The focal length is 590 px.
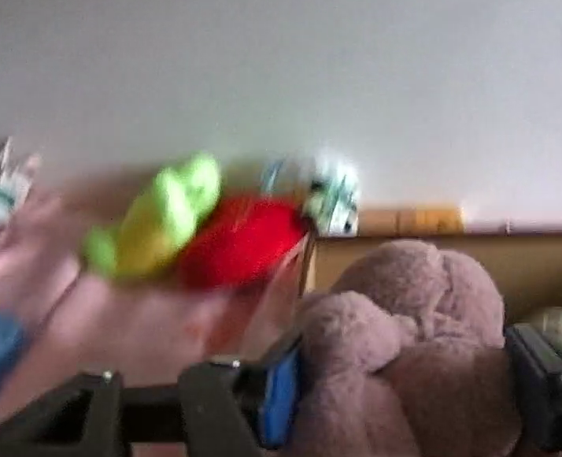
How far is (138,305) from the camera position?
1.819ft

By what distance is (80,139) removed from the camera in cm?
72.4

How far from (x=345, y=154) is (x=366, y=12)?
0.545 feet

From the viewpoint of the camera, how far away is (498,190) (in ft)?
2.186

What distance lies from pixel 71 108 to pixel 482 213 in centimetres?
53.5

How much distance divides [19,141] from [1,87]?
7.5 centimetres

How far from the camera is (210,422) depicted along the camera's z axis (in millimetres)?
84

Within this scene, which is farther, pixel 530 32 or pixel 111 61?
pixel 111 61

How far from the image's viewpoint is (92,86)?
0.694 meters

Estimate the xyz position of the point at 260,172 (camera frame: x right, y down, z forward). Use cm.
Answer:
(-2.4, -6.3, 66.0)

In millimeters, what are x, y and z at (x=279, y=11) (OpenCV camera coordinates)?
(-8, -240, 625)

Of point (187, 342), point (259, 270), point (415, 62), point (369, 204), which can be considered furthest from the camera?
point (369, 204)

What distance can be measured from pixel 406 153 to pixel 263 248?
0.218m

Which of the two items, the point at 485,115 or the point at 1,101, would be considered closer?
the point at 485,115

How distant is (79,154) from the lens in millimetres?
732

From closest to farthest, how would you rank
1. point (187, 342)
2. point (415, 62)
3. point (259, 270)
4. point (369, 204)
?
1. point (187, 342)
2. point (259, 270)
3. point (415, 62)
4. point (369, 204)

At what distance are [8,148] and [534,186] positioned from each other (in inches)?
26.92

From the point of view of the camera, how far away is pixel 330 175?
2.067 ft

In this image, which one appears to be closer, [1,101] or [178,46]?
[178,46]

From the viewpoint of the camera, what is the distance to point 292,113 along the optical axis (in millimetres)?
669

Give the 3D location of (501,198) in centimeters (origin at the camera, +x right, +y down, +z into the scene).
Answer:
(26.4, -3.6, 66.9)

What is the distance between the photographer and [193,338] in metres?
0.514

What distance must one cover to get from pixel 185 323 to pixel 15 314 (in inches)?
6.63
